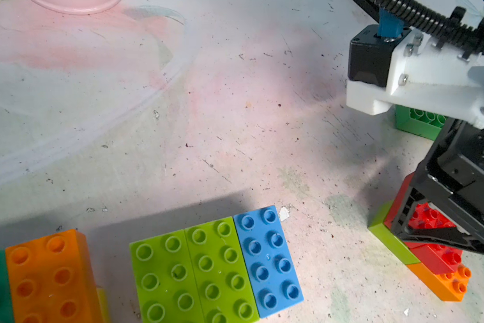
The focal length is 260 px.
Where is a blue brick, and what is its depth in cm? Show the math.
Location: (278, 292)
Endpoints: (247, 267), (290, 255)
Size in the image = sqrt((290 - 247)^2 + (267 - 255)^2) = 45 px
True size: about 3.0 cm
Depth = focal length * true size / size in the image = 260 * 3.0 / 45 = 17.3 cm
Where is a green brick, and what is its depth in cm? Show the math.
Location: (223, 283)
Endpoints: (196, 284), (247, 272)
Size in the image = sqrt((247 - 196)^2 + (284 - 272)^2) = 52 px
True size: about 3.1 cm
Depth = focal length * true size / size in the image = 260 * 3.1 / 52 = 15.5 cm
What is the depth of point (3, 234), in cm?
17.1
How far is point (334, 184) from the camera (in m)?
0.254
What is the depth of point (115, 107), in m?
0.218
